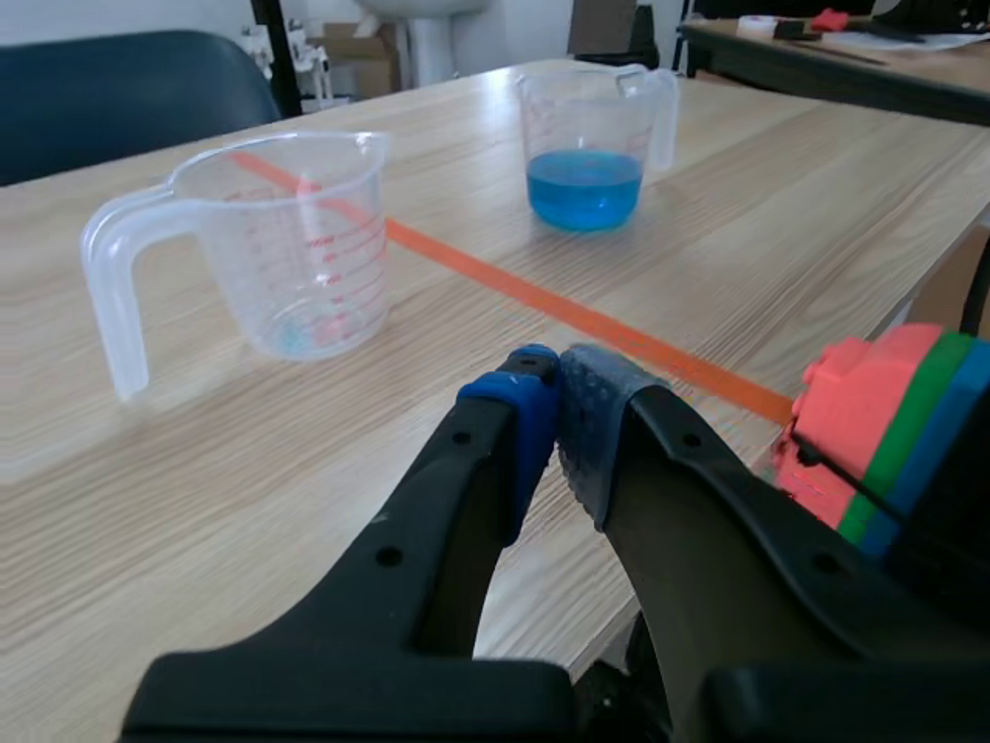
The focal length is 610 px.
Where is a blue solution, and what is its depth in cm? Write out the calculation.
Location: (582, 189)
Edges: (529, 190), (639, 190)
Size in the image = 639 − 529 = 110 px
True size ≈ 7.3 cm
Depth = focal length × true size ÷ size in the image = 610 × 7.3 ÷ 110 = 40.5 cm
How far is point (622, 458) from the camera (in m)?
0.109
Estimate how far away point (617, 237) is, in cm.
40.5
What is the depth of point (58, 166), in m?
0.645
